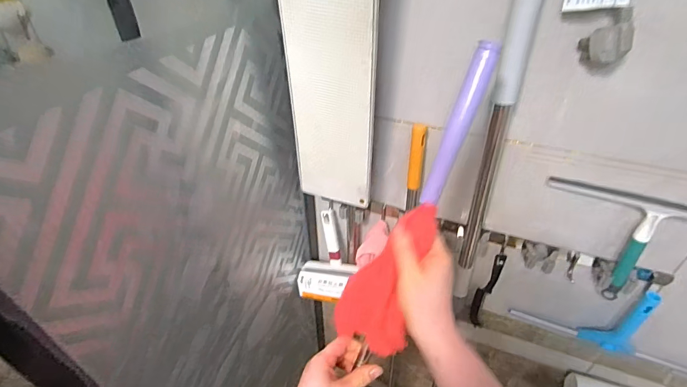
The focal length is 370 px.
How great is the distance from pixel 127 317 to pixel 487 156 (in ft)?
1.587

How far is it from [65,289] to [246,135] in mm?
267

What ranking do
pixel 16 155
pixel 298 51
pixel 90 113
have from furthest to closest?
pixel 298 51 → pixel 90 113 → pixel 16 155

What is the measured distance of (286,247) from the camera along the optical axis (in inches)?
28.21

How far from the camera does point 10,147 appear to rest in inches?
9.84

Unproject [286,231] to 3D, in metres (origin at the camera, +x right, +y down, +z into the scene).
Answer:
(-0.106, 0.070, 0.696)

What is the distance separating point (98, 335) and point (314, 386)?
0.231 metres

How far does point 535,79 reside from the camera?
0.485 metres

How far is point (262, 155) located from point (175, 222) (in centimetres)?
17.6

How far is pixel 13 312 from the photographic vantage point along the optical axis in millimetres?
282

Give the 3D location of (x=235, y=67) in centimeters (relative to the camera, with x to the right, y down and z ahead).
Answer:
(-12.9, -15.0, 44.7)

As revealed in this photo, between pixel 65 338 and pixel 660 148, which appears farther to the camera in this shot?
pixel 660 148

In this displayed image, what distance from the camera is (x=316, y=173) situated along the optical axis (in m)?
0.607

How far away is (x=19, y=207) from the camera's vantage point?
265 millimetres

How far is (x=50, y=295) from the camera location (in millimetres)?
307

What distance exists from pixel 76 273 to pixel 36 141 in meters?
0.122

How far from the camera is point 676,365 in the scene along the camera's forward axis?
741mm

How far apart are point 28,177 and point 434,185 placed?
0.343 metres

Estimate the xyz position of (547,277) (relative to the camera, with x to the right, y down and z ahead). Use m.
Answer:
(0.373, 0.154, 0.683)

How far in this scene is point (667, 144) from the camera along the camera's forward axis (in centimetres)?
47.0

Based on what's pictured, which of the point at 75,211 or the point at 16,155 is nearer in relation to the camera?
the point at 16,155

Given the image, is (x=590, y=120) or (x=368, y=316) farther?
(x=590, y=120)

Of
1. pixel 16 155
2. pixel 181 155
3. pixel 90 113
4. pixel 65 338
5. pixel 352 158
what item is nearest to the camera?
pixel 16 155
